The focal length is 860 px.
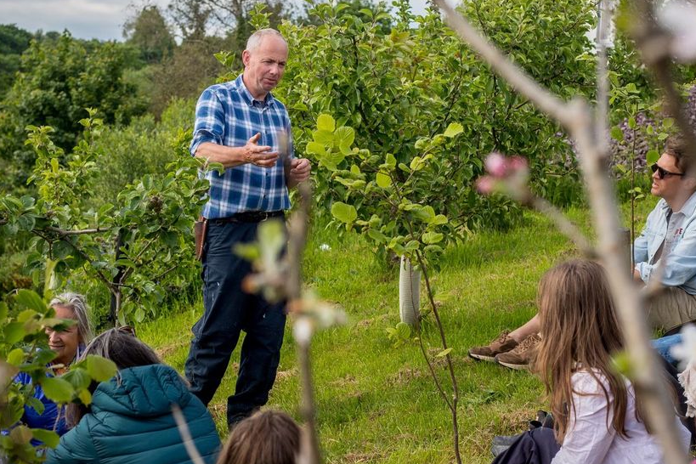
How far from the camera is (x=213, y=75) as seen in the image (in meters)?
21.6

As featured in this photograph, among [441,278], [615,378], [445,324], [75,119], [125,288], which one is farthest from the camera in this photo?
[75,119]

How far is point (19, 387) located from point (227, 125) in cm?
225

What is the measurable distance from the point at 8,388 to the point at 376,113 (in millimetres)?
3277

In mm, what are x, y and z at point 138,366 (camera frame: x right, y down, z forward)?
(-708, 454, 2910)

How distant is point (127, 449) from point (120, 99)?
18460mm

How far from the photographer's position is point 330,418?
180 inches

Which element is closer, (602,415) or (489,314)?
(602,415)

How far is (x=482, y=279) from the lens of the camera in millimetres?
6857

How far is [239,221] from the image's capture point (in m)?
4.20

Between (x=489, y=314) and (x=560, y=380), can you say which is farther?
(x=489, y=314)

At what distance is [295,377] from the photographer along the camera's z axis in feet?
17.3

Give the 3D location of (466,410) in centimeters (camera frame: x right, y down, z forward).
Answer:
(59, 89, 432)

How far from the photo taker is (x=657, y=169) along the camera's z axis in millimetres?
4358

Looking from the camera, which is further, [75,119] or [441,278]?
[75,119]

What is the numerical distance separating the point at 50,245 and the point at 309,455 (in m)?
3.29

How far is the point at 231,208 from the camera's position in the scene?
418 cm

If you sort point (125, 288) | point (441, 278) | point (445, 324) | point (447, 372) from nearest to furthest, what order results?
point (125, 288) < point (447, 372) < point (445, 324) < point (441, 278)

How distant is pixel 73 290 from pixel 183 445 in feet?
7.63

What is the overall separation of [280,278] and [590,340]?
2.29m

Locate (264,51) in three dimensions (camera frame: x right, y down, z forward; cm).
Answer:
(-42, -90, 426)

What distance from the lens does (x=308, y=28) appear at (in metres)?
6.03

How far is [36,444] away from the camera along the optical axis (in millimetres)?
3010
